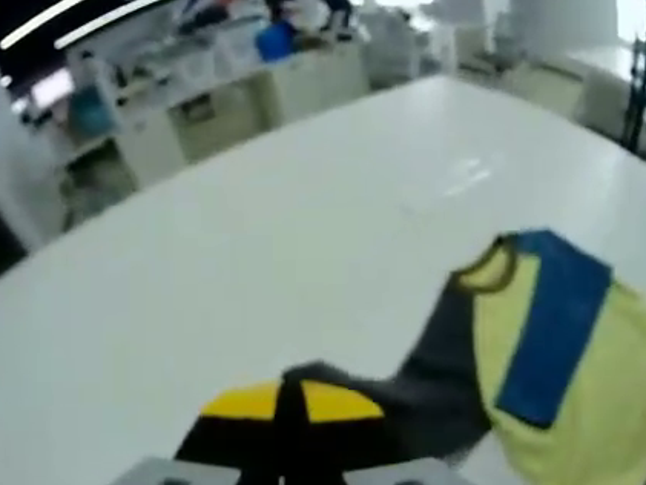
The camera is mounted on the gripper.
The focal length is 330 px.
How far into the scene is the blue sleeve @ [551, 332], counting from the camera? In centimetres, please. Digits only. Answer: 34.6
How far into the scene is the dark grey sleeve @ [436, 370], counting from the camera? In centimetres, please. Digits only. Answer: 35.9
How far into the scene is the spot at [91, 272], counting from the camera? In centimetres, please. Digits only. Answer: 62.5
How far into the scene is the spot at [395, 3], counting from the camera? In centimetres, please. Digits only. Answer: 414.3
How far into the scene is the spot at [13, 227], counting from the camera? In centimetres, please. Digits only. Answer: 153.4
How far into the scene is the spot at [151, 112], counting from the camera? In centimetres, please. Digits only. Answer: 184.7
